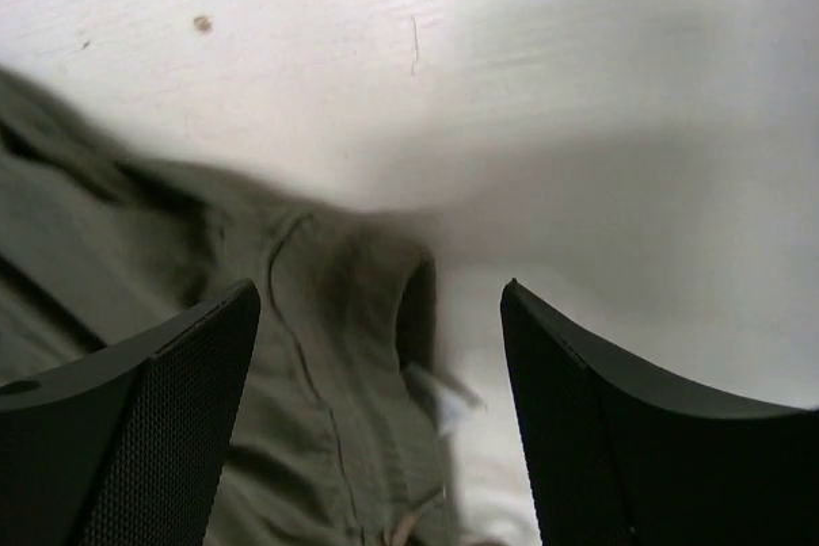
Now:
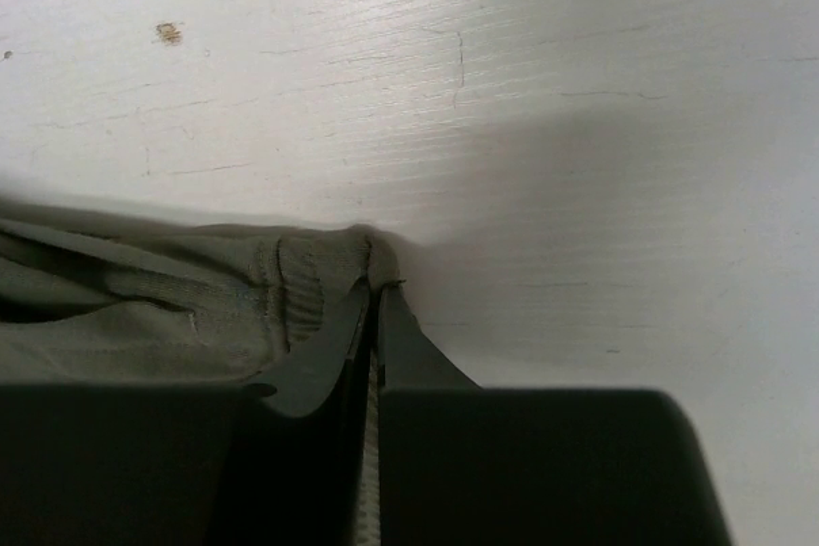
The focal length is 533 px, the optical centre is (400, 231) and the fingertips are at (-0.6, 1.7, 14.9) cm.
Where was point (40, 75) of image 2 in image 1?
[109, 59]
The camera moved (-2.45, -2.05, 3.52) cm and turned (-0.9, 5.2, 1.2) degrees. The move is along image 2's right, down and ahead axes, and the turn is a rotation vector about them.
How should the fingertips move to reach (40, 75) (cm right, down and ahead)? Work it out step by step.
In image 1: (109, 59)
Lens distortion: small
With the camera's turn undone = (109, 59) rotated by (0.9, -5.2, -1.2) degrees = (37, 47)
Parallax in y = 47 - 75 = -28 px
Pixels from centre = 47 - 231 = -184 px
Depth = (focal length * move down - pixels from centre * move ahead) / parallax = (533 * (-2.05) - (-184) * 3.52) / (-28) = (-1092.65 - (-647.68)) / (-28) = -444.97 / (-28) = 15.9 cm
Right of the camera ~ -11.0 cm
Down from the camera ~ -4.7 cm
Offset = (right, down, depth) - fingertips = (-11.0, -4.7, 15.9) - (-0.6, 1.7, 14.9) = (-10.4, -6.4, 1.0) cm
Between the fingers? no
